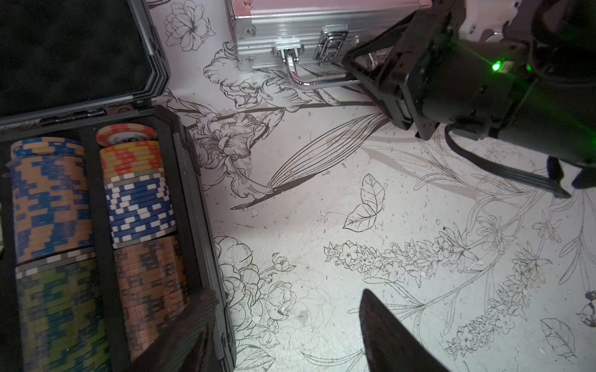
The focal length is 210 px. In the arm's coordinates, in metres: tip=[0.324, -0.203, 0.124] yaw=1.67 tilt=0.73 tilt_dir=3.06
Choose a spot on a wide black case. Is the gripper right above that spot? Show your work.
Wide black case: at (83, 62)
Going straight down, the gripper lands at: (270, 267)
Offset right in the image ≈ -0.152 m
Offset up in the image ≈ 0.151 m
Image right, in the arm's axes = (cos(yaw), sin(yaw)) = (cos(1.67), sin(1.67)) = (-0.099, 0.995)
Image up, in the arm's axes = (-sin(yaw), cos(yaw)) = (-0.995, -0.099)
Move = offset right × image right + offset up × image up = -0.152 × (-0.099, 0.995) + 0.151 × (-0.995, -0.099) = (-0.135, -0.166) m
Goal = tip + move = (0.324, -0.203) + (-0.135, -0.166) = (0.189, -0.369) m
Length of the move = √((-0.135)² + (-0.166)²) = 0.214 m
Lined up (within 0.02 m)? 0.214 ≥ 0.02, so no
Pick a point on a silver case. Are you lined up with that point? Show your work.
Silver case: at (270, 25)
Going straight down, the gripper lands at: (270, 267)
Offset right in the image ≈ -0.008 m
Offset up in the image ≈ 0.199 m
Image right, in the arm's axes = (cos(yaw), sin(yaw)) = (cos(1.67), sin(1.67)) = (-0.099, 0.995)
Image up, in the arm's axes = (-sin(yaw), cos(yaw)) = (-0.995, -0.099)
Move = offset right × image right + offset up × image up = -0.008 × (-0.099, 0.995) + 0.199 × (-0.995, -0.099) = (-0.197, -0.028) m
Goal = tip + move = (0.324, -0.203) + (-0.197, -0.028) = (0.127, -0.231) m
Length of the move = √((-0.197)² + (-0.028)²) = 0.199 m
Lined up (within 0.02 m)? 0.199 ≥ 0.02, so no
